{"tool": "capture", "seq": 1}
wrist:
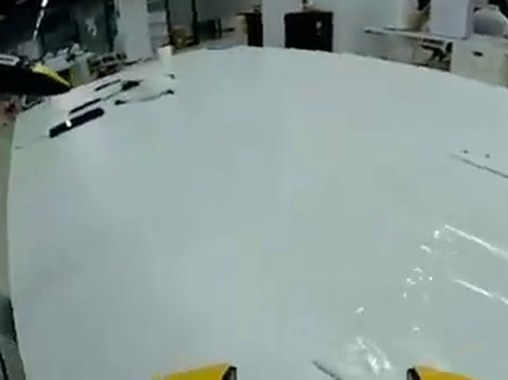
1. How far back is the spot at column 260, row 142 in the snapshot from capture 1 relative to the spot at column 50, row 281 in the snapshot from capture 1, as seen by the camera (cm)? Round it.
Approx. 23 cm
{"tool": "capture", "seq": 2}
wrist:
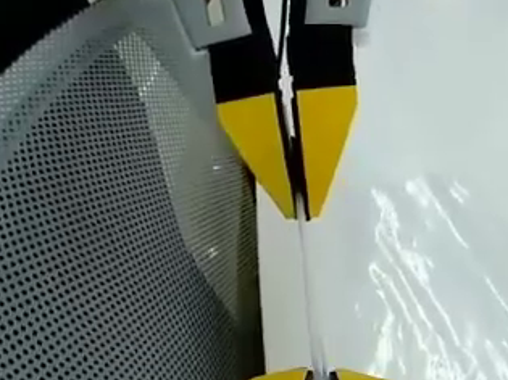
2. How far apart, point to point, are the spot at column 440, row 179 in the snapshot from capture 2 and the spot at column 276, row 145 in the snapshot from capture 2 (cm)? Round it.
Approx. 20 cm
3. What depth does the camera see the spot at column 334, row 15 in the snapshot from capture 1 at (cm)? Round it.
Approx. 251 cm
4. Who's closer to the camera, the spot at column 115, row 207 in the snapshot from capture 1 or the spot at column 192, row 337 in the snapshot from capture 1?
The spot at column 192, row 337 in the snapshot from capture 1
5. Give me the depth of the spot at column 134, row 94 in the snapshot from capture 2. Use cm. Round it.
Approx. 22 cm
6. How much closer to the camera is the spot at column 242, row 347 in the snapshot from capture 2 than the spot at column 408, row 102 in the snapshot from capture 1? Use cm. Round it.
48 cm
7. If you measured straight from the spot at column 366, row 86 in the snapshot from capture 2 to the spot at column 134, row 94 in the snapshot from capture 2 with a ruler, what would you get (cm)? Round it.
Approx. 24 cm
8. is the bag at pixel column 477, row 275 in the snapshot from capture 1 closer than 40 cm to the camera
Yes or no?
Yes
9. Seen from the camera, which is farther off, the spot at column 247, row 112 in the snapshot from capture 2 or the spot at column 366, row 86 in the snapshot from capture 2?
The spot at column 366, row 86 in the snapshot from capture 2
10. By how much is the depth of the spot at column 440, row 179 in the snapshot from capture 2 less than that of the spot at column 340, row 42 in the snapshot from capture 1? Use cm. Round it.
236 cm
